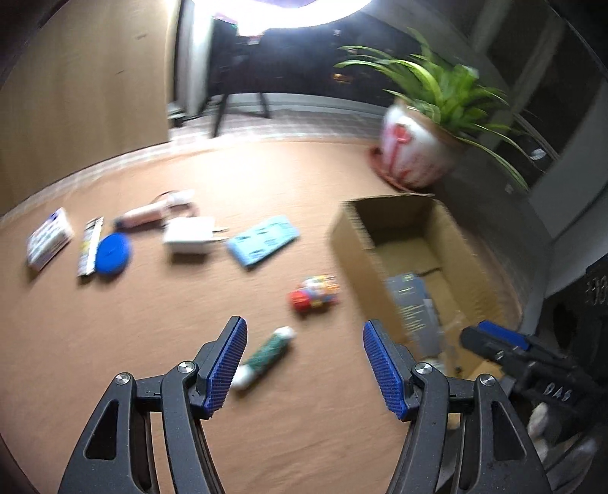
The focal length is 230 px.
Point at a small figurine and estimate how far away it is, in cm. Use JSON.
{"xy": [315, 292], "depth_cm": 22.9}
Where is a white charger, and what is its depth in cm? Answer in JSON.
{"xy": [186, 235], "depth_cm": 21.7}
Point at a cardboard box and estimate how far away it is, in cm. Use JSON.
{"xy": [383, 237], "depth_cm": 30.9}
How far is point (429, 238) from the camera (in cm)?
32.0
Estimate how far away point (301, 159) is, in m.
0.369
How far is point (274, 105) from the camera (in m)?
0.478
